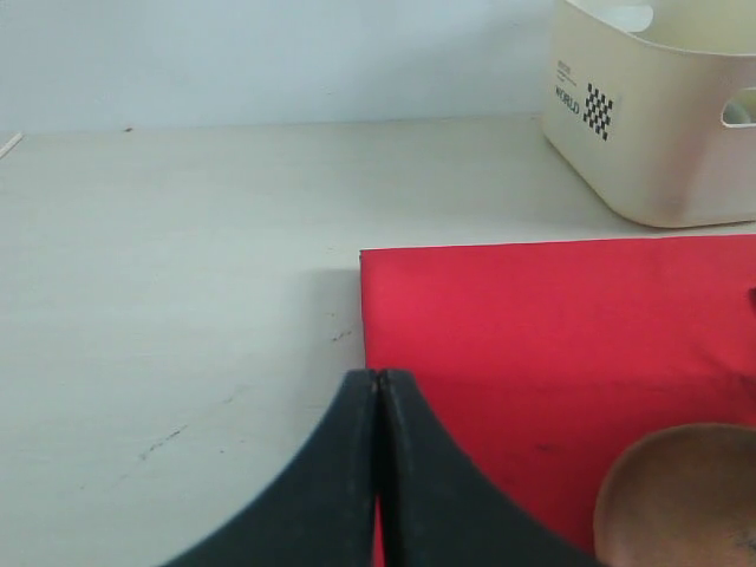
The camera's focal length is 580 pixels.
Prompt: How far are the gripper fingertips from the red cloth at pixel 552,353?
Response: ~0.253 meters

